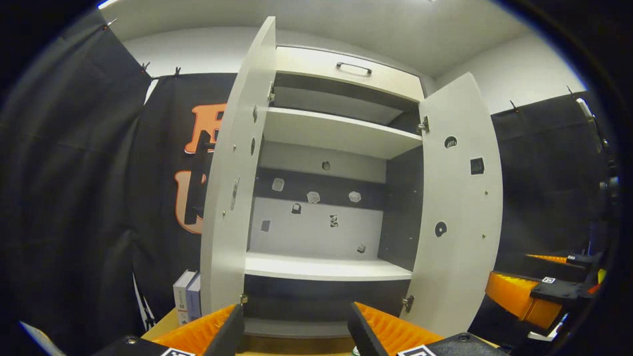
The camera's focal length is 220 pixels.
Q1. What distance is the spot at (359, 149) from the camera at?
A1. 766 millimetres

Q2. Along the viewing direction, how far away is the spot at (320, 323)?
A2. 526 millimetres

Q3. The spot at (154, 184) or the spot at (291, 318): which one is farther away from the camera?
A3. the spot at (154, 184)

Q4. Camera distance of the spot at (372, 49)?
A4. 1308 millimetres

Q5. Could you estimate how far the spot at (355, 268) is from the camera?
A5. 562 millimetres

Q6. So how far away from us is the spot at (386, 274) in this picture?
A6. 504 millimetres

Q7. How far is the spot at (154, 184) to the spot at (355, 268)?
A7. 951 millimetres

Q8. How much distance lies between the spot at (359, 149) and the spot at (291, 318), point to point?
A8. 700 millimetres

